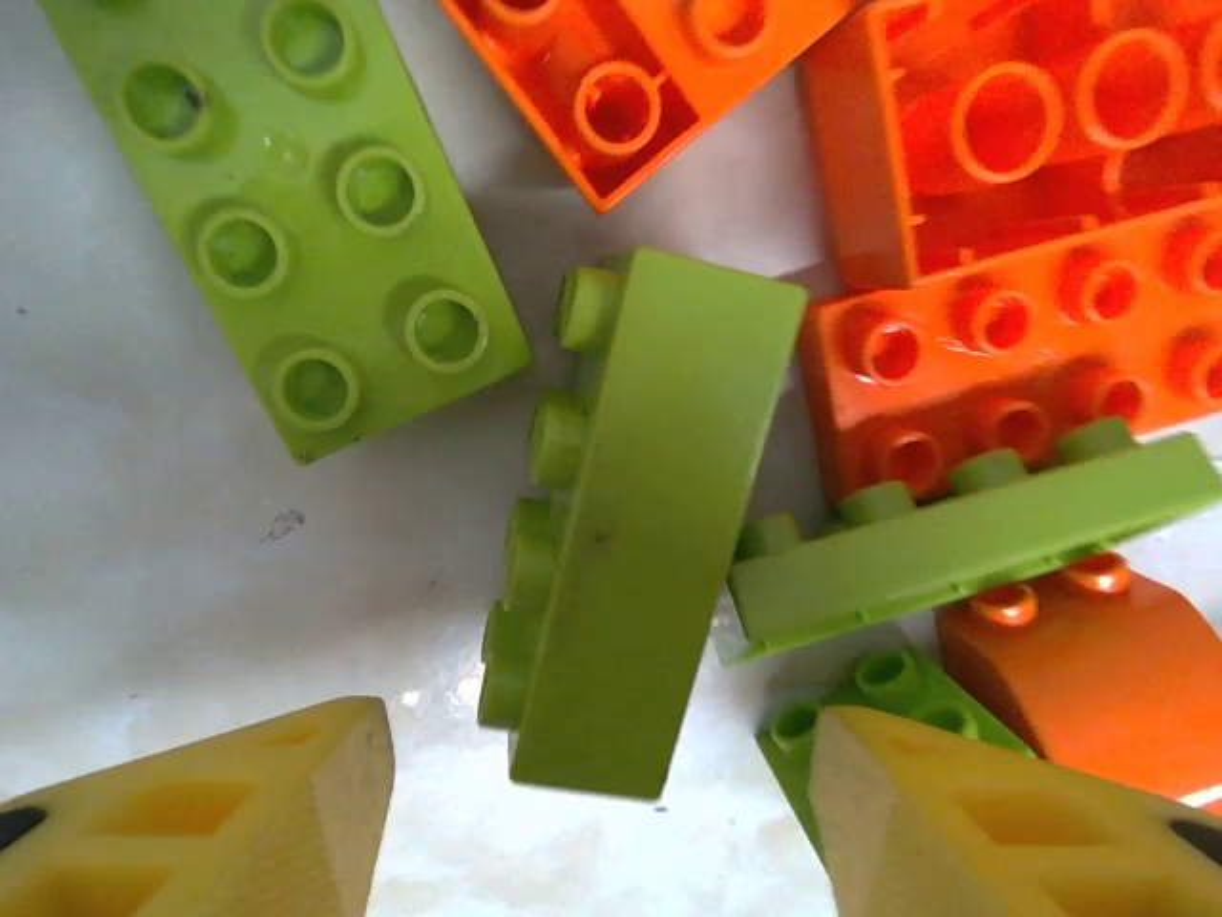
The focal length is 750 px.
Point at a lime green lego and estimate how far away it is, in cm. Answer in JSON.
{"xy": [270, 123], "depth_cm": 7.9}
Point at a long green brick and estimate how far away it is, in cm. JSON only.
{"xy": [898, 558], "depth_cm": 9.1}
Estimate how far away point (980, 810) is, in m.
0.071
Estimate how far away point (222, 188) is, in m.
0.081
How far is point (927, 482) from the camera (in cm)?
10.5
